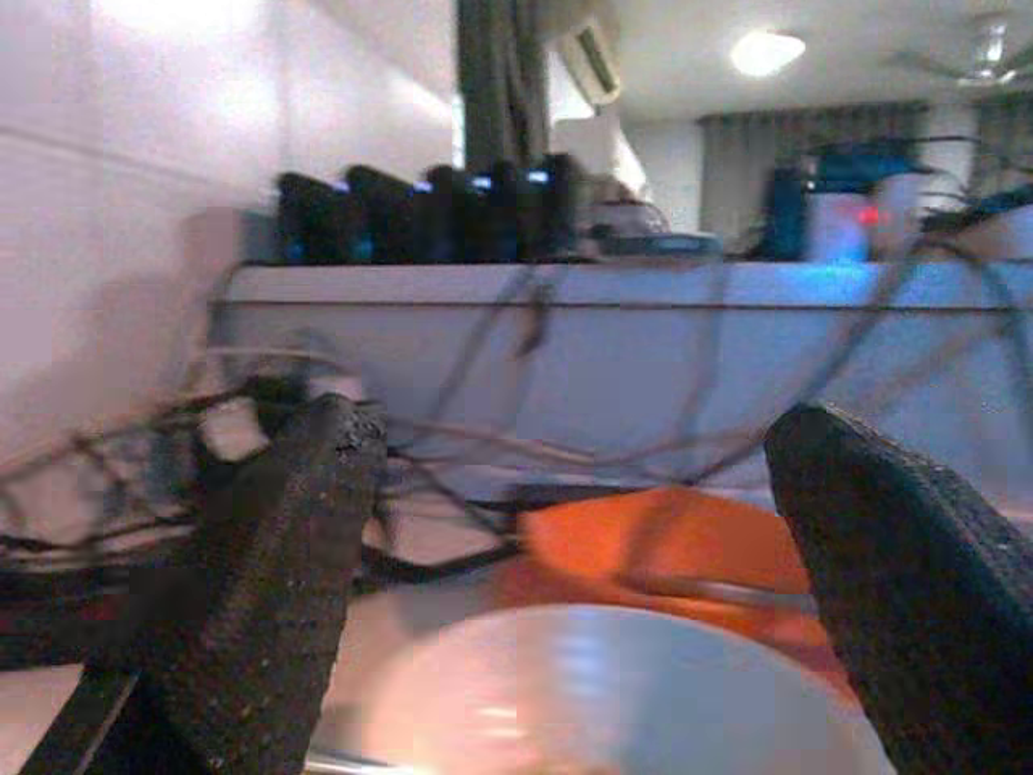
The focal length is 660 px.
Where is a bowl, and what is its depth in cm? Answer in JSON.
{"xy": [554, 690], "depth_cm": 26.9}
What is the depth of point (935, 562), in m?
0.07
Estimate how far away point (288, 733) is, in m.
0.07
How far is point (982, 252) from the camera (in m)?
0.48
